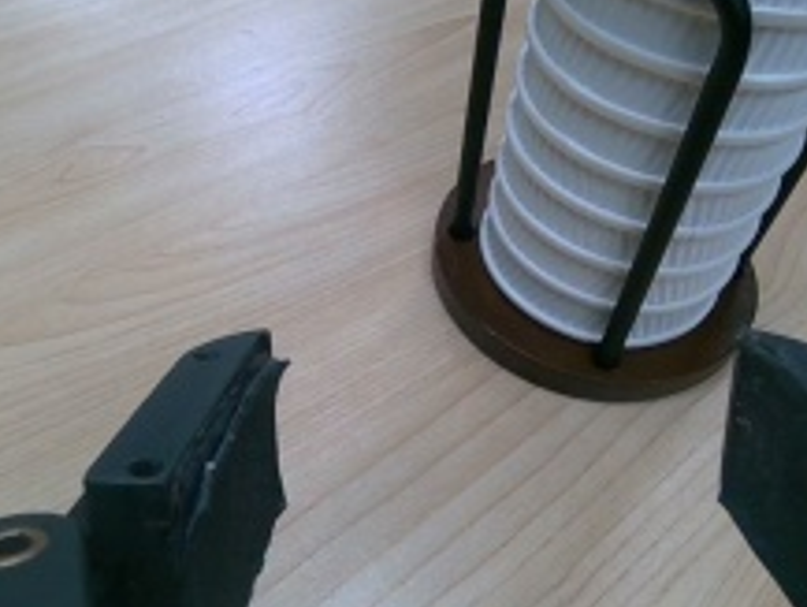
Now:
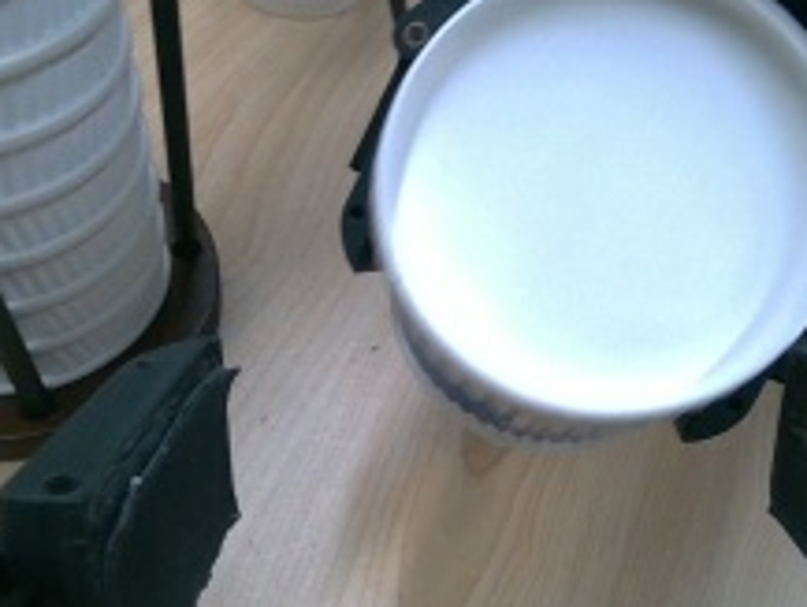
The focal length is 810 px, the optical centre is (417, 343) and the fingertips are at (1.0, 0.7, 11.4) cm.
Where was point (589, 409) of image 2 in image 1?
out of view
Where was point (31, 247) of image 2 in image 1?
[696, 226]
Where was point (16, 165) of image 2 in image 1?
[733, 159]
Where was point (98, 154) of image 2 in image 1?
[778, 167]
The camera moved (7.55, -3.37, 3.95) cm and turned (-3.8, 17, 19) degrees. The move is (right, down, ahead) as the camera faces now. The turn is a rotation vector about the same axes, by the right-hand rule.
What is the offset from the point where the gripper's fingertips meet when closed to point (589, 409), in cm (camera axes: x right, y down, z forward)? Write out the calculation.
Match in image 1: out of view, so can't triangulate
Depth by eye ≈ 10.2 cm
Right of the camera = (x − centre x) × depth / focal length = (589 − 417) × 10.2 / 810 = 2.2 cm
Down from the camera = (y − centre y) × depth / focal length = (409 − 343) × 10.2 / 810 = 0.8 cm
Offset = (right, down, depth) − fingertips = (2.2, 0.8, 10.2) − (1.0, 0.7, 11.4) = (1.2, 0.1, -1.2) cm
Is that point where the fingertips would close? yes
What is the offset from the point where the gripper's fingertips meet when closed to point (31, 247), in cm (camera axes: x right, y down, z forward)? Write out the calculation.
Match in image 1: (696, 226)
Lens distortion: small
Corrected for the turn = (696, 226) rotated by (3.8, -17, -19) degrees = (392, 135)
Parallax in x = 392 − 31 = 361 px
Pixels from centre = 392 − 417 = -25 px
Depth = (focal length × move right − pixels from centre × move ahead) / parallax = (810 × 7.55 − (-25) × 3.95) / 361 = (6115.5 − (-98.75)) / 361 = 6214.25 / 361 = 17.2 cm
Right of the camera = (x − centre x) × depth / focal length = (31 − 417) × 17.2 / 810 = -8.2 cm
Down from the camera = (y − centre y) × depth / focal length = (247 − 343) × 17.2 / 810 = -2.0 cm
Offset = (right, down, depth) − fingertips = (-8.2, -2.0, 17.2) − (1.0, 0.7, 11.4) = (-9.2, -2.7, 5.8) cm
Is that point where the fingertips would close? no
